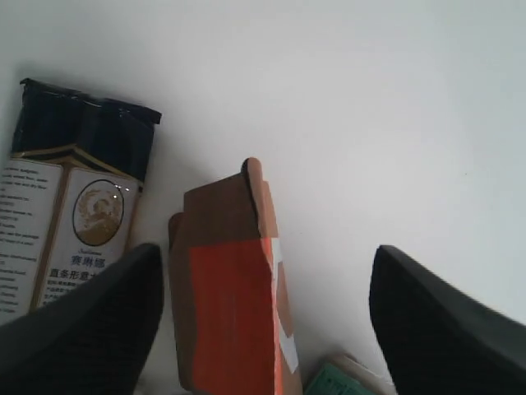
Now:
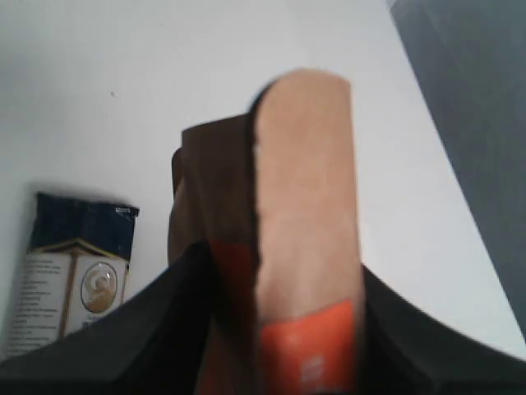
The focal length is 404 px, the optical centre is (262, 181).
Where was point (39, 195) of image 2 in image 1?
[26, 82]
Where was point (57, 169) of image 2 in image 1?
[56, 49]
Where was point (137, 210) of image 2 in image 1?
[159, 115]
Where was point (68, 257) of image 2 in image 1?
[59, 168]
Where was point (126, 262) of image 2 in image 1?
[139, 182]
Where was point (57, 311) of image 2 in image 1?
[39, 238]
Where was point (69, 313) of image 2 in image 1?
[54, 243]
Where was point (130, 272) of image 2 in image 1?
[143, 196]
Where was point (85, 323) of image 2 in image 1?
[74, 259]
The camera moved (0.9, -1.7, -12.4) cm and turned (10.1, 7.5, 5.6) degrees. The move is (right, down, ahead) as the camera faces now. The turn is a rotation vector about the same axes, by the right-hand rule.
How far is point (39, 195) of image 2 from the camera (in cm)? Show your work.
Same point in image 1: (26, 82)
Lens distortion: small
Without the rotation = (26, 82) rotated by (-10.1, -7.5, -5.6) degrees = (-50, 177)
Shift in x = -50 − 39 = -89 px
Pixels from centre = -50 − 262 = -312 px
Depth = (focal length × move right − pixels from centre × move ahead) ÷ shift = (404 × 0.9 − (-312) × (-12.4)) ÷ (-89) = (363.6 − 3868.8) ÷ (-89) = -3505.2 ÷ (-89) = 39.4 cm
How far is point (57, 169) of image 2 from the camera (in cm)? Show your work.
Same point in image 1: (56, 49)
Lens distortion: small
Without the rotation = (56, 49) rotated by (-10.1, -7.5, -5.6) degrees = (-15, 141)
Shift in x = -15 − 57 = -72 px
Pixels from centre = -15 − 262 = -277 px
Depth = (focal length × move right − pixels from centre × move ahead) ÷ shift = (404 × 0.9 − (-277) × (-12.4)) ÷ (-72) = (363.6 − 3434.8) ÷ (-72) = -3071.2 ÷ (-72) = 42.7 cm
